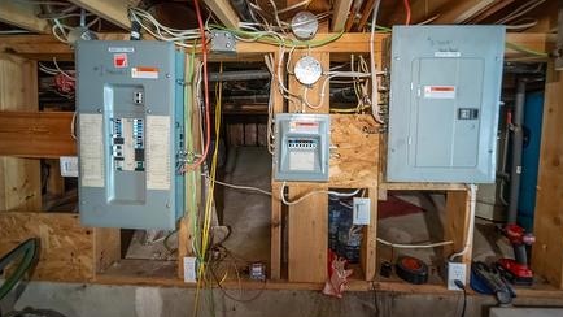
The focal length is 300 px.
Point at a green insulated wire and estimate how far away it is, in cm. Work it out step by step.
Location: (279, 42)
Opposite edges: (212, 26), (339, 38)
Span in the image = √((339 - 212)² + (38 - 26)²) = 128 px
True span ≈ 54.5 cm
Distance from the camera = focal length · true span / span in the image = 300 · 54.5 / 128 = 127.7 cm
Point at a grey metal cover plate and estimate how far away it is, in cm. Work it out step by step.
Location: (444, 103)
Opposite edges: (435, 181), (453, 25)
Span in the image = √((453 - 435)² + (181 - 25)²) = 157 px
True span ≈ 59.3 cm
Distance from the camera = focal length · true span / span in the image = 300 · 59.3 / 157 = 113.3 cm
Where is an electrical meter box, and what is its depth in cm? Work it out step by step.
Location: (130, 133)
Opposite edges: (127, 40), (132, 228)
Span in the image = √((132 - 127)² + (228 - 40)²) = 188 px
True span ≈ 72.2 cm
Distance from the camera = focal length · true span / span in the image = 300 · 72.2 / 188 = 115.2 cm
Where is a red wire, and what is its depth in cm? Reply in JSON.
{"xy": [205, 86], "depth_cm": 118.8}
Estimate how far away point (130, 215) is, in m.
1.162
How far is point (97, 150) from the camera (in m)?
1.148
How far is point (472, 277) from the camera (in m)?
1.378
